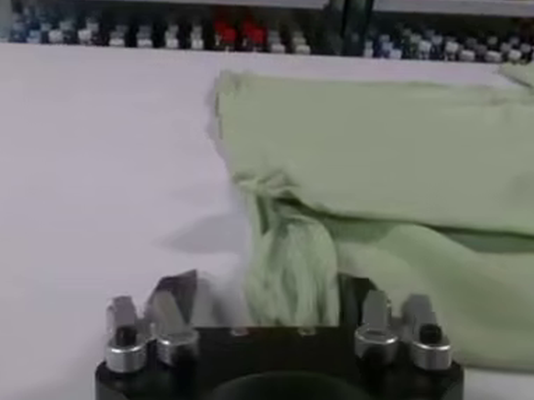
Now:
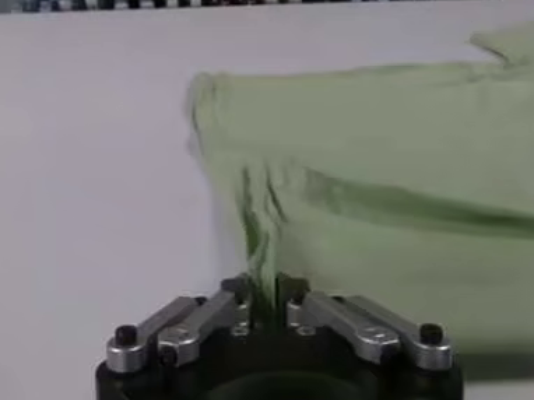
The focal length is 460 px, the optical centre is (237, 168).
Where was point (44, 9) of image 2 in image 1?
[31, 39]
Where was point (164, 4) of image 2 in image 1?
[163, 44]
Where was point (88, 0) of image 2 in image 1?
[81, 34]
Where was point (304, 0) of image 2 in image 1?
[312, 51]
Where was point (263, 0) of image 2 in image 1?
[269, 48]
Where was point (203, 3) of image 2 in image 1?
[205, 46]
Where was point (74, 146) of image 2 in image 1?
[23, 233]
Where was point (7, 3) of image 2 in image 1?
out of view
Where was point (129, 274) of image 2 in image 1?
out of view
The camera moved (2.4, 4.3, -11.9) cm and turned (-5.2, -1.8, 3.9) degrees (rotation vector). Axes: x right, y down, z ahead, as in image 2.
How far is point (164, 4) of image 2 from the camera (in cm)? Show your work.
Match in image 1: (163, 44)
Lens distortion: small
With the camera's turn undone = (163, 44) rotated by (5.2, 1.8, -3.9) degrees = (166, 4)
Disparity in x = 166 - 164 = 2 px, too small to triangulate
Estimated depth ≈ 134.6 cm
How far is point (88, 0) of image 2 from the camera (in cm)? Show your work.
Match in image 1: (81, 34)
Lens distortion: small
With the camera's turn undone = (81, 34) rotated by (5.2, 1.8, -3.9) degrees = (82, 0)
Disparity in x = 82 - 88 = -6 px, too small to triangulate
Estimated depth ≈ 129.3 cm
